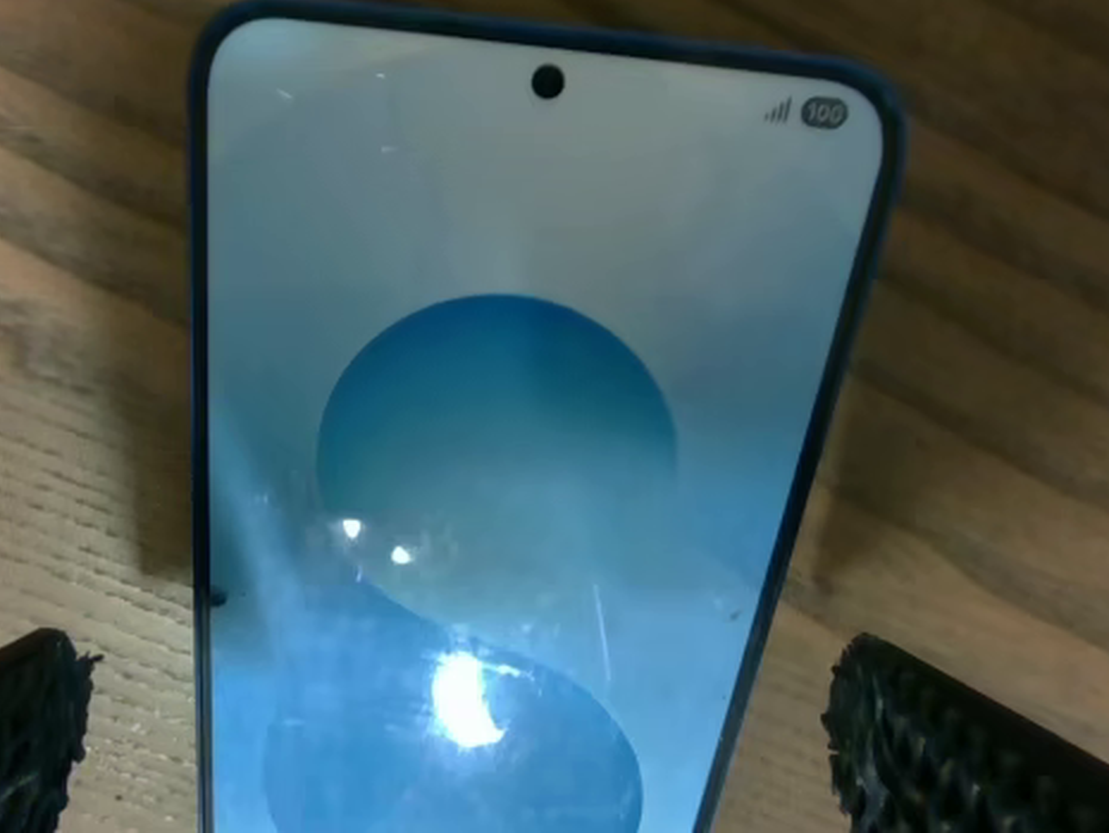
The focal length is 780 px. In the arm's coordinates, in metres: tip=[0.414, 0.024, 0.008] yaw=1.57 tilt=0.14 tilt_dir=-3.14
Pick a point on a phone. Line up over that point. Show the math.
Phone: at (540, 220)
Spot straight below the gripper: (456, 640)
Offset right in the image ≈ 0.009 m
Offset up in the image ≈ 0.055 m
Image right, in the arm's axes = (cos(yaw), sin(yaw)) = (cos(1.57), sin(1.57)) = (0.001, 1.000)
Image up, in the arm's axes = (-sin(yaw), cos(yaw)) = (-1.000, 0.001)
Move = offset right × image right + offset up × image up = 0.009 × (0.001, 1.000) + 0.055 × (-1.000, 0.001) = (-0.055, 0.009) m
New position = tip + move = (0.414, 0.024) + (-0.055, 0.009) = (0.359, 0.033) m
Length of the move = √((-0.055)² + 0.009²) = 0.056 m
Lined up already (within 0.02 m)? 0.056 ≥ 0.02, so no
